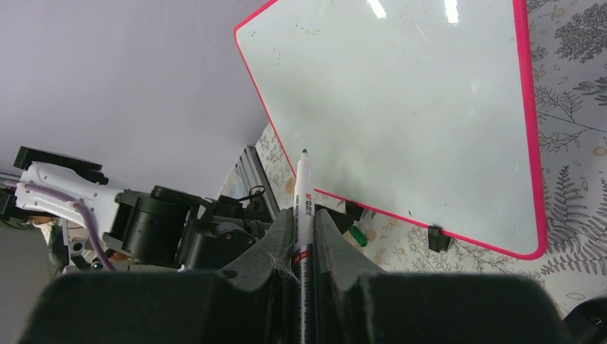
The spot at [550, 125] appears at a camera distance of twelve inches.
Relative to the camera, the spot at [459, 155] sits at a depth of eleven inches.
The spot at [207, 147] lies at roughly thirty-six inches from the camera.
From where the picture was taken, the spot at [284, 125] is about twenty-one inches away.
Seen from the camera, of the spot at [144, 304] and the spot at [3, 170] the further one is the spot at [3, 170].
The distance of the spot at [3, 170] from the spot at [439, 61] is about thirty-nine inches.
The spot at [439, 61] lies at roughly ten inches from the camera.
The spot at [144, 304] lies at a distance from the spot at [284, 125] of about twenty inches.
